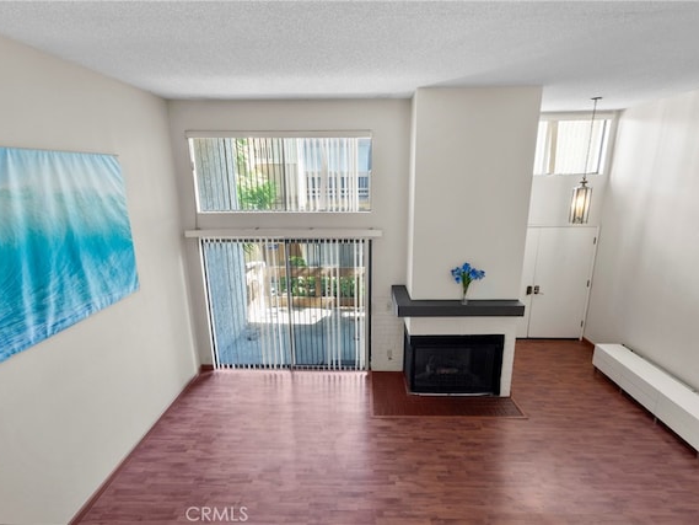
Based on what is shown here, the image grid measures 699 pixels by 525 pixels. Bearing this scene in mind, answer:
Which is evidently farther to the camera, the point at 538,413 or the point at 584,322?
the point at 584,322

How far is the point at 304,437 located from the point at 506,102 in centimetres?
399

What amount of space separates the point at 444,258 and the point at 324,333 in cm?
190

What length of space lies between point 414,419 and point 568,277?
3.39 metres

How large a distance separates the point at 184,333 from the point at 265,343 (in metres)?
1.03

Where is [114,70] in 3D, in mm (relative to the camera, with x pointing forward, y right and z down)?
(2854, -1941, -1590)

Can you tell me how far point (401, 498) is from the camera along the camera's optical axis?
277 centimetres

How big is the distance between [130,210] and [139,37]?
66.7 inches

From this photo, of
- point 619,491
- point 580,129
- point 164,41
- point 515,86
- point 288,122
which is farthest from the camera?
point 580,129

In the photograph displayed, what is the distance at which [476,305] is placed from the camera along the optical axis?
3.74 meters

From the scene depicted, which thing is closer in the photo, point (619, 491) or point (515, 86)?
point (619, 491)

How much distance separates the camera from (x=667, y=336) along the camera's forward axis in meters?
3.80

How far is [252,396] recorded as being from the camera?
418cm

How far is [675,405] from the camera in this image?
3251mm

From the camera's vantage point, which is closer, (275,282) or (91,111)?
(91,111)

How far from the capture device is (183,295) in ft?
14.4

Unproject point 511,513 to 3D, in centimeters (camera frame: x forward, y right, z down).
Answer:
(262, 127, 196)

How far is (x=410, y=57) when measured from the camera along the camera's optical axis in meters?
2.45

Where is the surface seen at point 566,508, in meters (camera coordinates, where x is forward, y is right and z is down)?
(2.64, 1.73, 1.95)

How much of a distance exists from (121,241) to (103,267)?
308 millimetres

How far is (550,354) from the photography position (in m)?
4.97

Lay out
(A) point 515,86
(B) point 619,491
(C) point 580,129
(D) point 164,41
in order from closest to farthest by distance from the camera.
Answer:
1. (D) point 164,41
2. (B) point 619,491
3. (A) point 515,86
4. (C) point 580,129

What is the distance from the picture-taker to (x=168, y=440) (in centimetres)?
348
